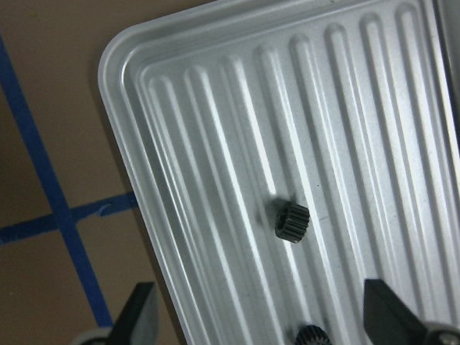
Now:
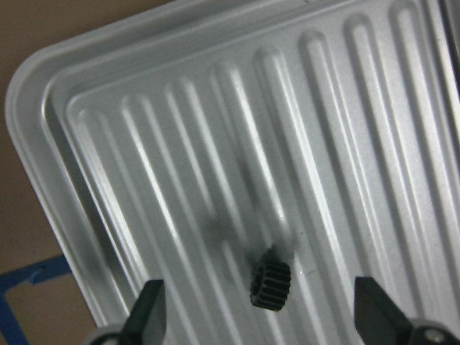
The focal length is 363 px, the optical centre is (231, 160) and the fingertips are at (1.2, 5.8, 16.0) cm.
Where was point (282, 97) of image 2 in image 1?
[309, 75]
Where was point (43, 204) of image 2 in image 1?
[120, 151]
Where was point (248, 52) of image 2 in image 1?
[285, 38]
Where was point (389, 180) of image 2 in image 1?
[389, 145]
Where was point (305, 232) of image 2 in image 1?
[321, 185]
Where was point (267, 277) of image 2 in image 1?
[291, 214]
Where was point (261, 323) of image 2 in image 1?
[281, 258]
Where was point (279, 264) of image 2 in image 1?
[300, 206]
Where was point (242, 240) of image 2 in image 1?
[270, 188]
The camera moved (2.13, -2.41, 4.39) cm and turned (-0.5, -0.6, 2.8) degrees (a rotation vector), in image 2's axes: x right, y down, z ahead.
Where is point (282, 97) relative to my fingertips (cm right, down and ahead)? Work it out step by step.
Same point in image 1: (309, 75)
Lens distortion: small
Without the rotation = (309, 75) rotated by (0.5, 0.6, -2.8) degrees = (309, 68)
Parallax in y = 68 − 97 = -29 px
Pixels from centre = 68 − 160 = -92 px
Depth = (focal length × move down − pixels from centre × move ahead) / parallax = (363 × (-2.41) − (-92) × 4.39) / (-29) = (-874.83 − (-403.88)) / (-29) = -470.95 / (-29) = 16.2 cm
Right of the camera = (x − centre x) × depth / focal length = (282 − 231) × 16.2 / 363 = 2.3 cm
Down from the camera = (y − centre y) × depth / focal length = (97 − 160) × 16.2 / 363 = -2.8 cm
From the fingertips = (right, down, depth) − fingertips = (2.3, -2.8, 16.2) − (1.2, 5.8, 16.0) = (1.1, -8.6, 0.2) cm
Would the fingertips close on that exact spot? no
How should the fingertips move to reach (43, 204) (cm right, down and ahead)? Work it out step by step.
Same point in image 1: (120, 151)
Lens distortion: small
Without the rotation = (120, 151) rotated by (0.5, 0.6, -2.8) degrees = (124, 153)
Parallax in x = 124 − 43 = 81 px
Pixels from centre = 124 − 231 = -107 px
Depth = (focal length × move right − pixels from centre × move ahead) / parallax = (363 × 2.13 − (-107) × 4.39) / 81 = (773.19 − (-469.73)) / 81 = 1242.92 / 81 = 15.3 cm
Right of the camera = (x − centre x) × depth / focal length = (43 − 231) × 15.3 / 363 = -7.9 cm
Down from the camera = (y − centre y) × depth / focal length = (204 − 160) × 15.3 / 363 = 1.9 cm
From the fingertips = (right, down, depth) − fingertips = (-7.9, 1.9, 15.3) − (1.2, 5.8, 16.0) = (-9.1, -3.9, -0.7) cm
Would the fingertips close on that exact spot? no
